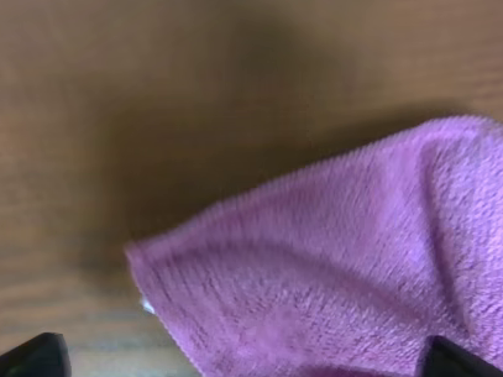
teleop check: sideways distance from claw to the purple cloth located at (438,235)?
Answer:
My estimate is 82 millimeters right.
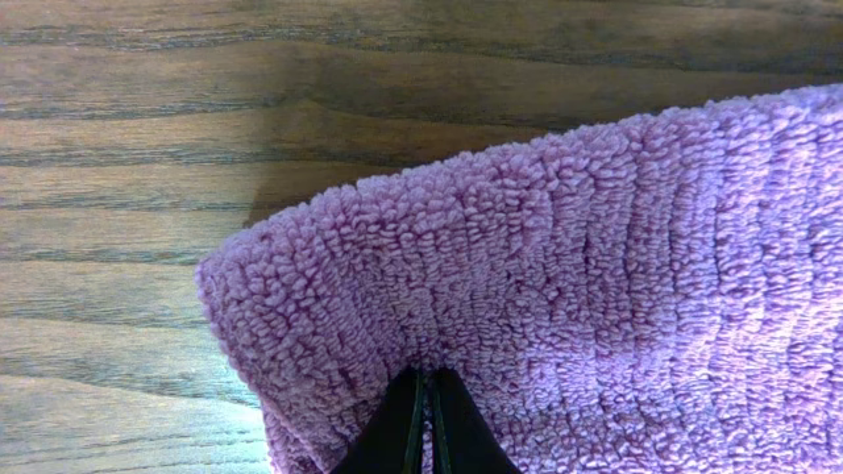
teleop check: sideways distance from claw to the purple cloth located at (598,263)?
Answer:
My estimate is 35 millimeters right.
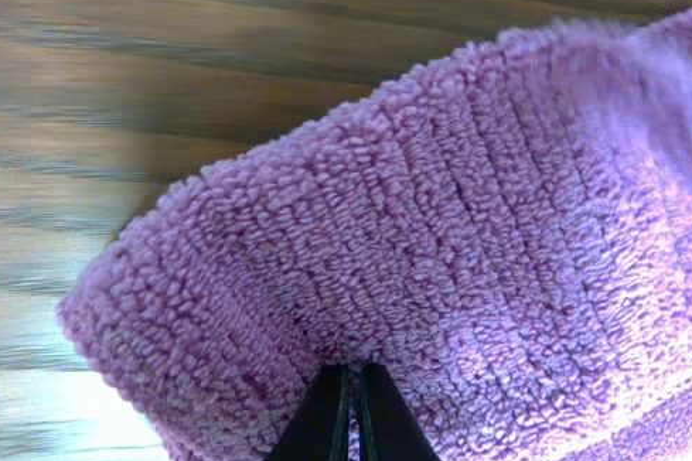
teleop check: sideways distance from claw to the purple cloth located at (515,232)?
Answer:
My estimate is 29 millimeters right.
